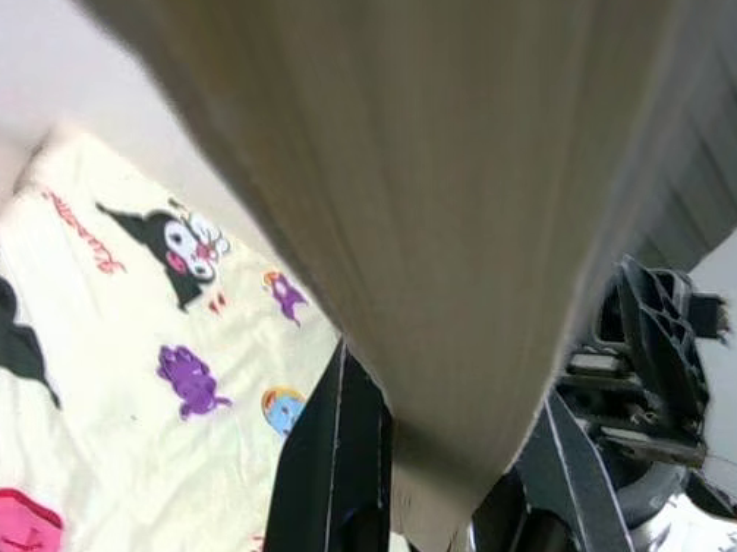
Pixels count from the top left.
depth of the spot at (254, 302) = 96.0 centimetres
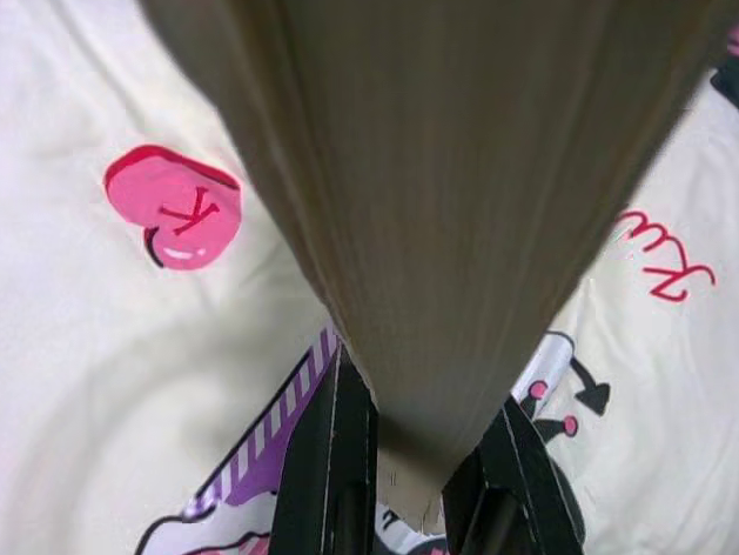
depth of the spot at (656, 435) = 27.9 centimetres
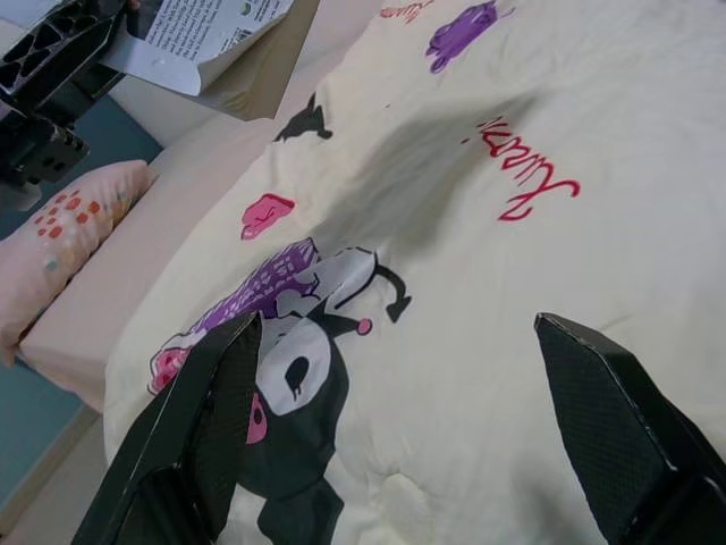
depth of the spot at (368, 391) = 24.3 centimetres
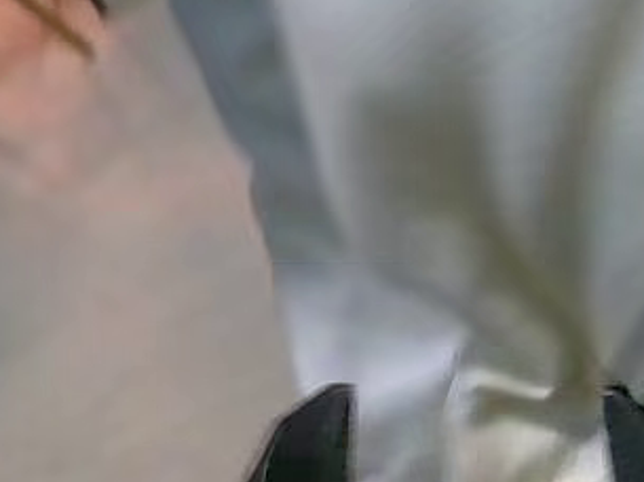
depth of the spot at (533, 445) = 11.0 centimetres
